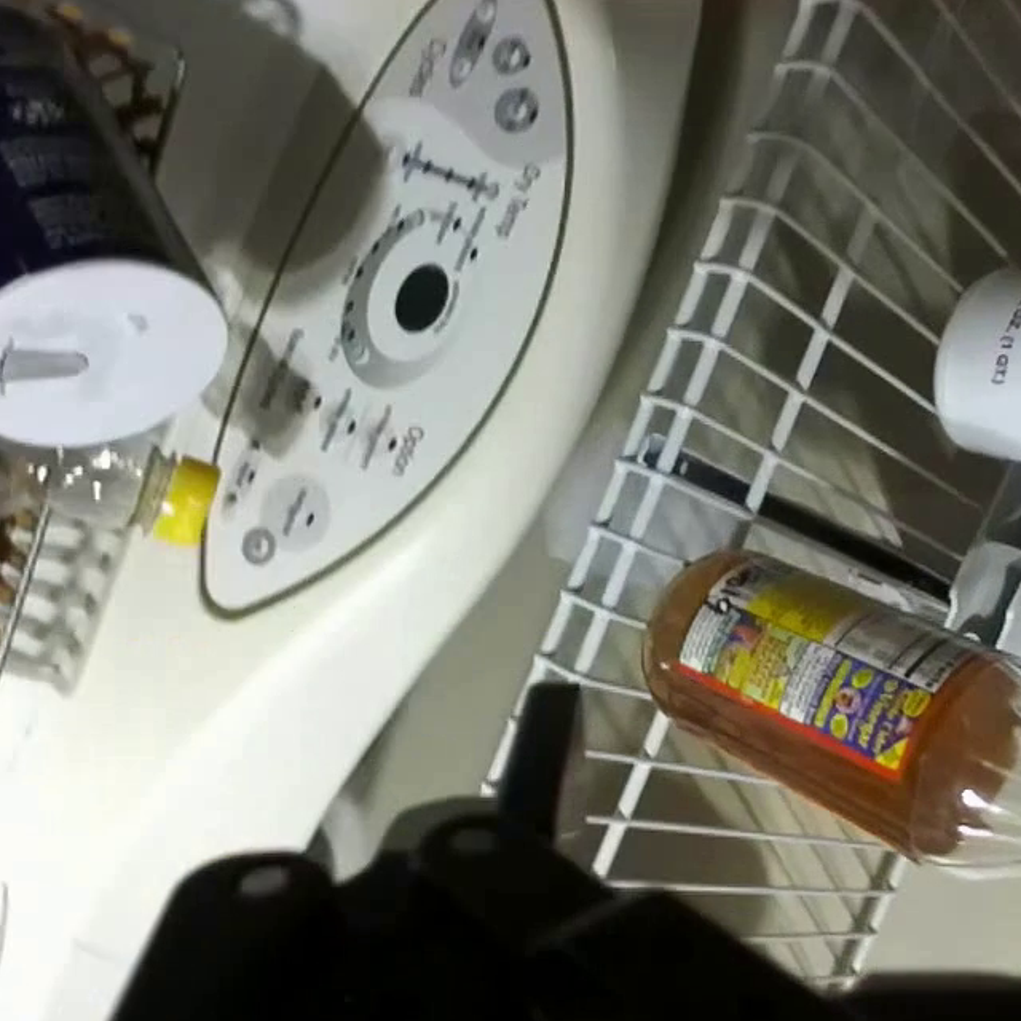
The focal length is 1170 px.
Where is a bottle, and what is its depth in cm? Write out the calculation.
Position in the image: (913, 729)
Edges: (882, 840), (967, 641)
Span in pixels = √((967 - 882)² + (840 - 641)²) = 216 px
Physical span ≈ 6.4 cm
Depth = focal length × physical span / span in pixels = 1170 × 6.4 / 216 = 34.7 cm
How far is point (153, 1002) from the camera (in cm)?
9.2
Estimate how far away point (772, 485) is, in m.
0.446
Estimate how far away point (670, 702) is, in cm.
39.2
